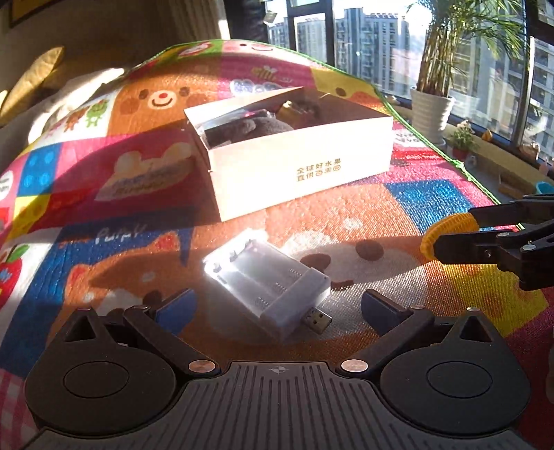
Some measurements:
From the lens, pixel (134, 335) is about 0.08 m away.
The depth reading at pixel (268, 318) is 0.14 m.
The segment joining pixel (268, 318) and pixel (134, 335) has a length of 0.08 m.
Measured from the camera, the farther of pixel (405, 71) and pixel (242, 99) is pixel (405, 71).
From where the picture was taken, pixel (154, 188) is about 0.29 m away.
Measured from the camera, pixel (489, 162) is 1.31 m away.
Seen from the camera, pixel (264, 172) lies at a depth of 0.22 m.
